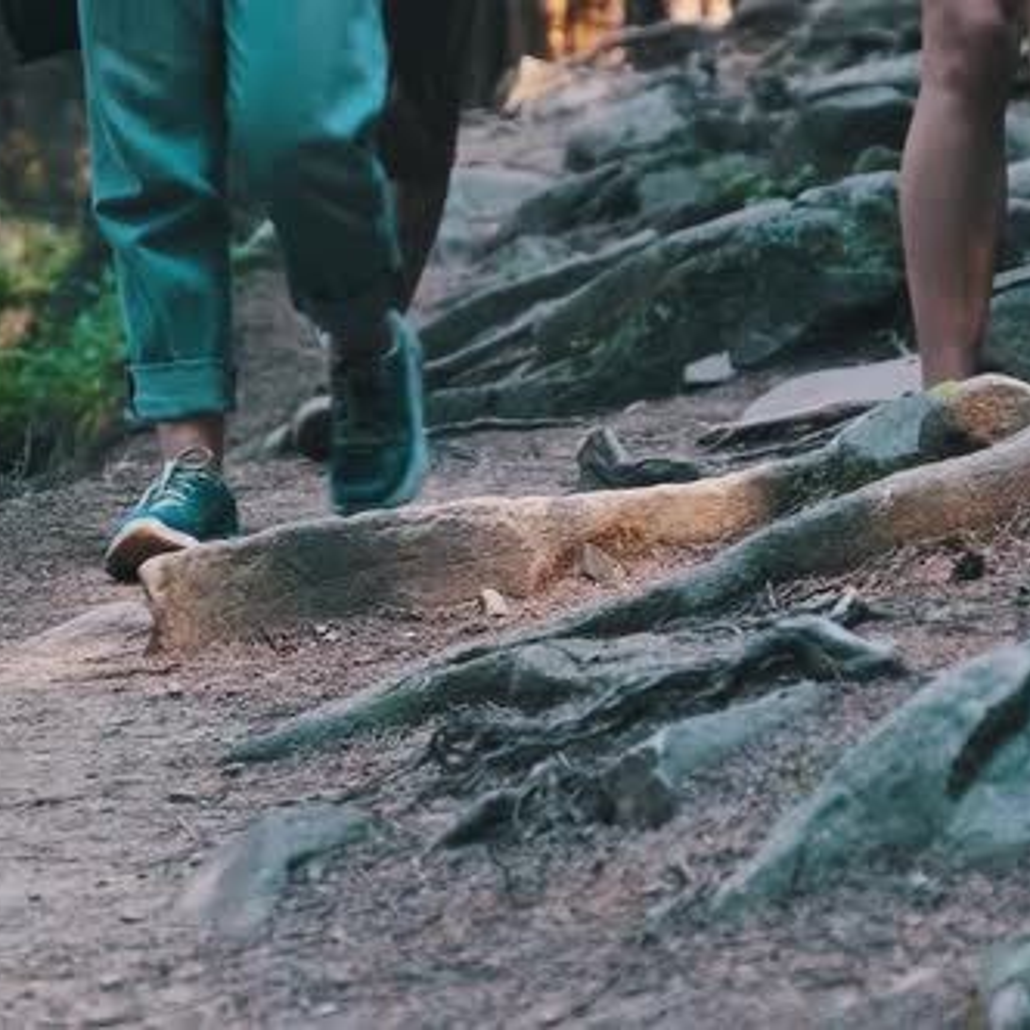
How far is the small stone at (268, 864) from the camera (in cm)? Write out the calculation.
Endpoints: (200, 928), (332, 803)
Real size ≈ 20.0 cm
Size in pixels = √((332 − 200)² + (928 − 803)²) = 182 px
Focal length ≈ 3070 px
Distance from the camera = focal length × real size ÷ size in pixels = 3070 × 20.0 ÷ 182 = 337.4 cm
